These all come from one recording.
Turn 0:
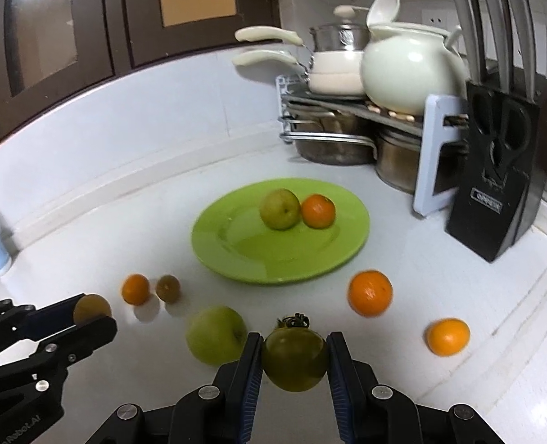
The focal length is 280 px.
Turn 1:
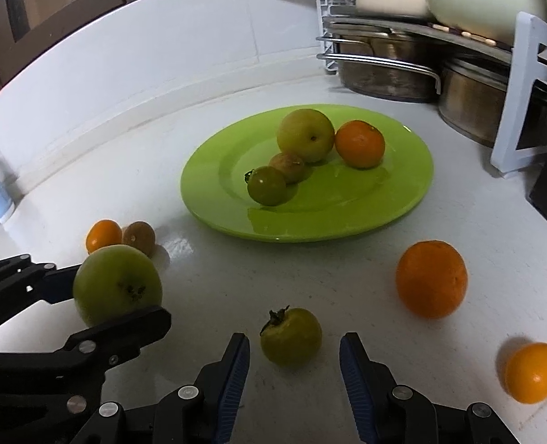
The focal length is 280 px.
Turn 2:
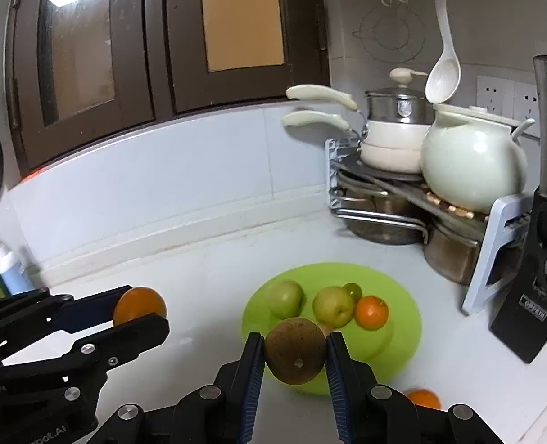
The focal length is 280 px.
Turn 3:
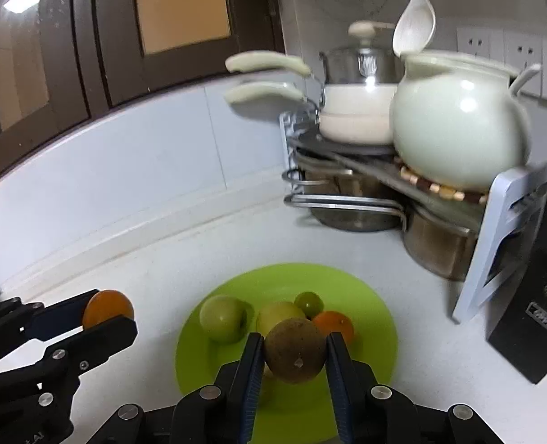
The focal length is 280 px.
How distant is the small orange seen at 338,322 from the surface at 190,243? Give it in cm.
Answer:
around 31.9 cm
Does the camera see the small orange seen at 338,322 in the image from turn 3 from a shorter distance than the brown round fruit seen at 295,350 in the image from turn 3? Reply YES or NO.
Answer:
NO
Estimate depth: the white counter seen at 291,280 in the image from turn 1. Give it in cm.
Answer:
around 16.4 cm
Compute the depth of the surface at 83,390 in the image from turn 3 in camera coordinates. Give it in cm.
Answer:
around 22.8 cm
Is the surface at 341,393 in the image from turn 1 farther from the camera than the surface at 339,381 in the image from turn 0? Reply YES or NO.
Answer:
YES
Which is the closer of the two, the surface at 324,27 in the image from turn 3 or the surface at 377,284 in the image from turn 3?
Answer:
the surface at 377,284 in the image from turn 3
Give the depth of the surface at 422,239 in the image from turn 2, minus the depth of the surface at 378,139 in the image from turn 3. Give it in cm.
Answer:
13.5 cm
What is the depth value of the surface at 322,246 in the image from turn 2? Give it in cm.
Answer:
around 50.0 cm
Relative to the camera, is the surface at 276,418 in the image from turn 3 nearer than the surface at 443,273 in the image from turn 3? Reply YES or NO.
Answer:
YES
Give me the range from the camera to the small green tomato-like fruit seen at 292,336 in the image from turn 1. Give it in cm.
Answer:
around 11.3 cm
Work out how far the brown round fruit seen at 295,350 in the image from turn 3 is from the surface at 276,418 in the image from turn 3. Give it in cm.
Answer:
around 13.7 cm
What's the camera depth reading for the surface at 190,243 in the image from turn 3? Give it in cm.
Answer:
around 46.8 cm
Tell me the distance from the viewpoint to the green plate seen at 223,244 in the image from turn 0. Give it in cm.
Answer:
around 33.1 cm
